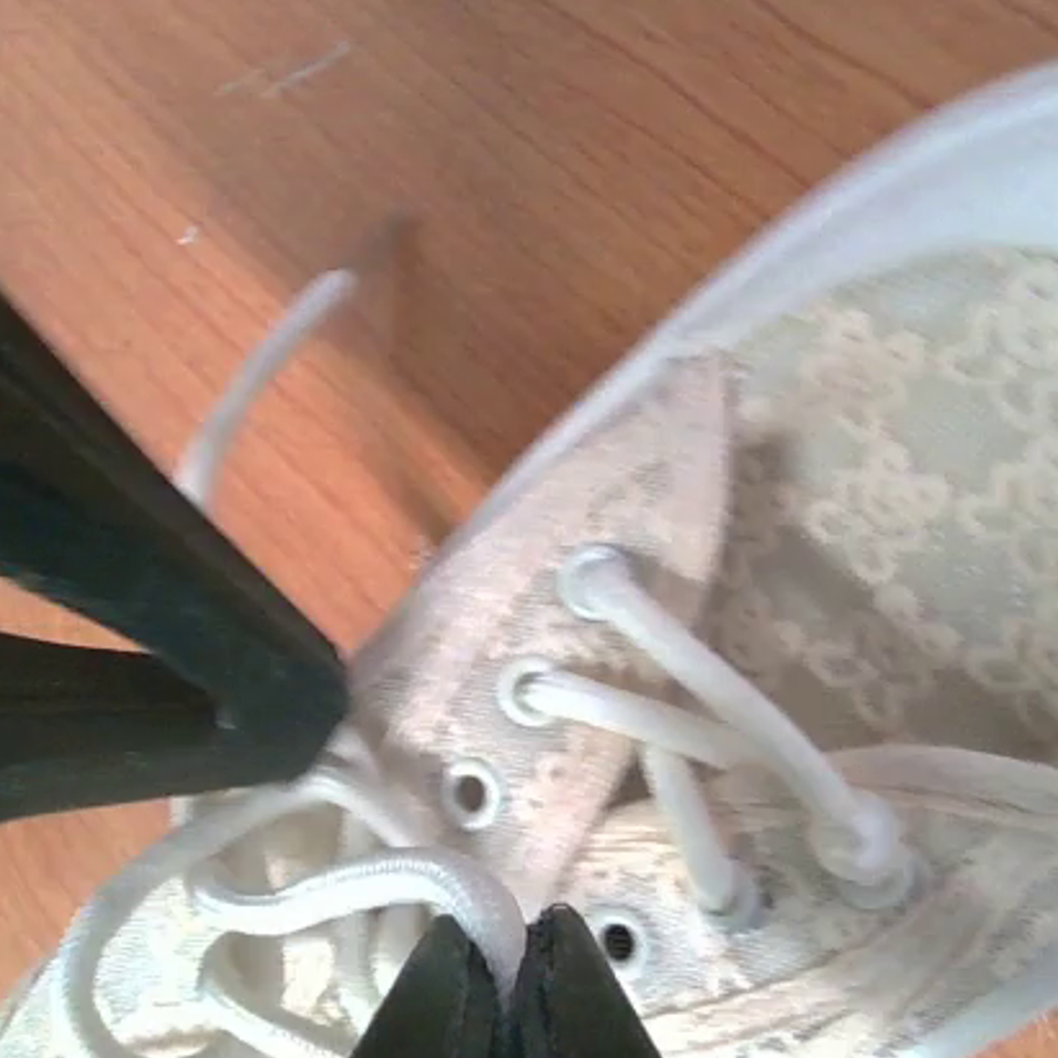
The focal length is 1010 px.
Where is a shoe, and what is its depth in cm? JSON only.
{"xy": [861, 665], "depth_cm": 12.5}
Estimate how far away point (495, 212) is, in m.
0.18
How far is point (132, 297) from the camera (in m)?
0.22
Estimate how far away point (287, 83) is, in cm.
20.4
